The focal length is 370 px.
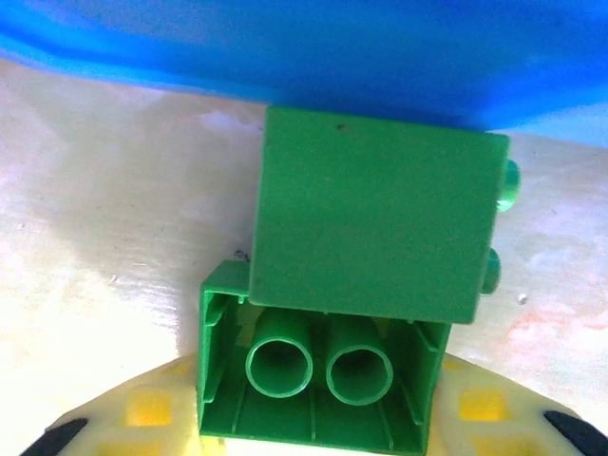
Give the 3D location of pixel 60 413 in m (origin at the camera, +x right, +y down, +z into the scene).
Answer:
(-0.066, 0.050, 0.098)

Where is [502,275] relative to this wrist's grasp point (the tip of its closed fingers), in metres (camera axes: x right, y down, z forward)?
(0.048, -0.025, 0.001)

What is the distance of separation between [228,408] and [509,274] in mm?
74

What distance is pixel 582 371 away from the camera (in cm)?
9.9

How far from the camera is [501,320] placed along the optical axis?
9.6cm

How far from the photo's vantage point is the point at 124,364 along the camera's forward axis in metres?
0.10

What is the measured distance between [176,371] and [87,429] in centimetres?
2.1

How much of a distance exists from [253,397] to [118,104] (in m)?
0.07

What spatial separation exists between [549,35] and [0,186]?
128 mm

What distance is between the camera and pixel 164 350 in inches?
3.76

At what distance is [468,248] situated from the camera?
0.198 feet

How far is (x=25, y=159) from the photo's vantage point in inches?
3.42

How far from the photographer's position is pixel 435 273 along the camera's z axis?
0.199 ft

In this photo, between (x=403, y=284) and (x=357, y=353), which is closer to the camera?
(x=403, y=284)

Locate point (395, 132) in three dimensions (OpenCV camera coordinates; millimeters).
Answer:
(14, -15, 57)

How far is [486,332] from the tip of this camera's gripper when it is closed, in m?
0.05

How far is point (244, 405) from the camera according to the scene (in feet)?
0.26

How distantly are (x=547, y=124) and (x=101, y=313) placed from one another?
0.386 feet

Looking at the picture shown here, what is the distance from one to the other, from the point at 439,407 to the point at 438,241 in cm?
3.4

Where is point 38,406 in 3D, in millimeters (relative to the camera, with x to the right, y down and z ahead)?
(-71, 47, 97)

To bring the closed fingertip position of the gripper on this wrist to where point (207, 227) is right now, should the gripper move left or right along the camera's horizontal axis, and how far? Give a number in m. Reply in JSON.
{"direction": "left", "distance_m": 0.026}

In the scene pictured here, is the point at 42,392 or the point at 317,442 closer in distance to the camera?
the point at 317,442

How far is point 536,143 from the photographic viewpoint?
0.09 metres
